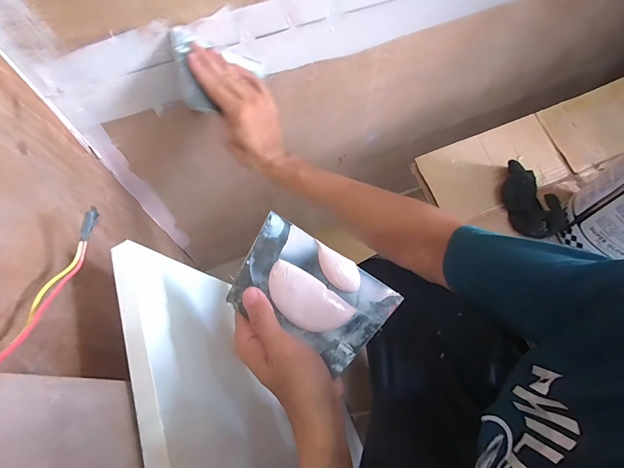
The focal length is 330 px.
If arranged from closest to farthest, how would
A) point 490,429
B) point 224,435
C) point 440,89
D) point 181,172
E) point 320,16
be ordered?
point 224,435, point 490,429, point 320,16, point 181,172, point 440,89

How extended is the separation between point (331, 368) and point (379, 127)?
1.889 feet

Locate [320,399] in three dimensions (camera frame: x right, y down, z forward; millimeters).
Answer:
(7, 131, 260)

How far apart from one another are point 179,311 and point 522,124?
2.208ft

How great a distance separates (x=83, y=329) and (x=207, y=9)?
0.380 meters

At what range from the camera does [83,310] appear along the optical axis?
31.9cm

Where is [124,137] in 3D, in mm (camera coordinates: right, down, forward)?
(-279, -144, 489)

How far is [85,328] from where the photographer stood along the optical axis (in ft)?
1.022

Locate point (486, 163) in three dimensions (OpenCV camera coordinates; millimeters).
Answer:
(325, -131, 613)

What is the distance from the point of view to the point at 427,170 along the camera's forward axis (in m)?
0.589

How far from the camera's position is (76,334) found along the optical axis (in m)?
0.295

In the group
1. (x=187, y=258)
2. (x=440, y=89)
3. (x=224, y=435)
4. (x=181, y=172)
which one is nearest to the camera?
(x=224, y=435)

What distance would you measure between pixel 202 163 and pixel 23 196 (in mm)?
315

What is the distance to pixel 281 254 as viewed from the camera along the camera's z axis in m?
0.301

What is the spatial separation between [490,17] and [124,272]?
27.38 inches

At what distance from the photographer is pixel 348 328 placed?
0.958 feet

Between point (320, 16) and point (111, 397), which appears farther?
point (320, 16)

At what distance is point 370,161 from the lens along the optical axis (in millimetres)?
818

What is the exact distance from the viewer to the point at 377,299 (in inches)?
11.56

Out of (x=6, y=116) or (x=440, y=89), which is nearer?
(x=6, y=116)

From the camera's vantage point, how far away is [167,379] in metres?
0.268

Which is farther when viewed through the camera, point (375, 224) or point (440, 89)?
point (440, 89)

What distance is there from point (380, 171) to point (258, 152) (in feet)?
1.578
